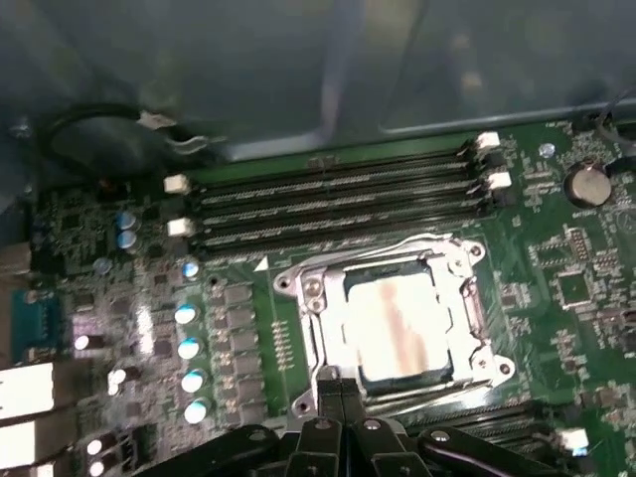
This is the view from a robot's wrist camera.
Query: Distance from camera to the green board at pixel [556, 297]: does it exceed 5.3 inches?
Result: Yes.
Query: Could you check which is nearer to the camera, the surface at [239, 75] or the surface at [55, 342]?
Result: The surface at [239, 75].
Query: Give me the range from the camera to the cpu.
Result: 6.9 inches.
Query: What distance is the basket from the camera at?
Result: Not in this picture.
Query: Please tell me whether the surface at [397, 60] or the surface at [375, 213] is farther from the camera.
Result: The surface at [375, 213].
